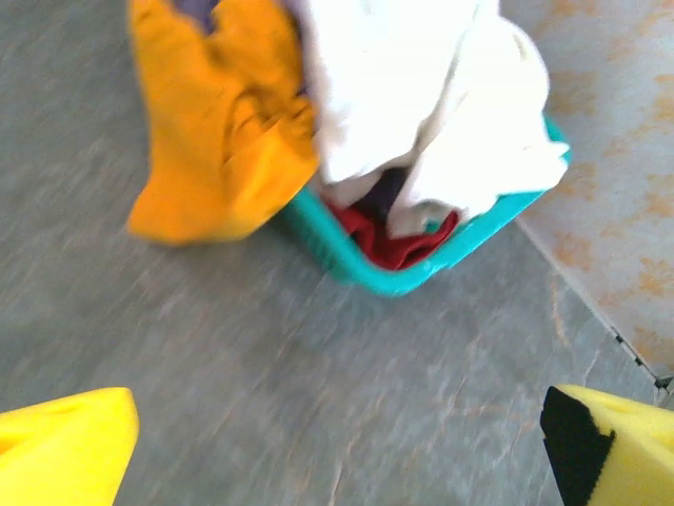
Operator: Is the distance from the camera to the spot at pixel (344,348) greater than the distance to the orange t-shirt near (216,127)?
Robot: Yep
Operator: Where along the depth axis is the spot at pixel (333,452), counting from the camera? No need to be exact. Answer in a sentence.
Robot: The estimated depth of the spot at pixel (333,452) from the camera is 31 cm.
Operator: How far from the camera would you say the red t-shirt near (396,244) is? No need to be exact. Answer in a sentence.
Robot: The range from the camera to the red t-shirt near (396,244) is 30 cm.
Operator: What's the camera depth reading for the basket near (337,249)? No need to be exact. Answer in a sentence.
Robot: The camera is separated from the basket near (337,249) by 26 cm.
Operator: Is the spot at pixel (374,305) out past 22 cm from the camera?
Robot: Yep
Operator: The spot at pixel (538,439) and the spot at pixel (142,397): which is further from the camera? Answer in a sentence.
Robot: Of the spot at pixel (538,439) and the spot at pixel (142,397), the one with the larger depth is the spot at pixel (538,439).
